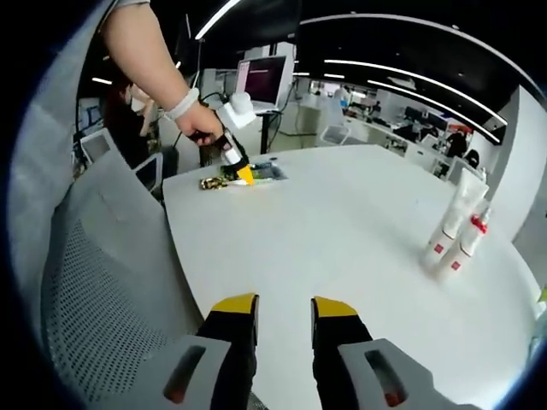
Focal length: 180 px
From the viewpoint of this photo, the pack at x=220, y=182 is 39 centimeters away.
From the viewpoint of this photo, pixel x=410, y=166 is 75 centimeters away.
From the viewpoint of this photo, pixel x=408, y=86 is 316 centimeters away.
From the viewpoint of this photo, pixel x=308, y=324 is 17 centimeters away.
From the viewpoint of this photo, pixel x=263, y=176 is 43 centimeters away.
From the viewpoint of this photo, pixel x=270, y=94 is 60 centimeters away.
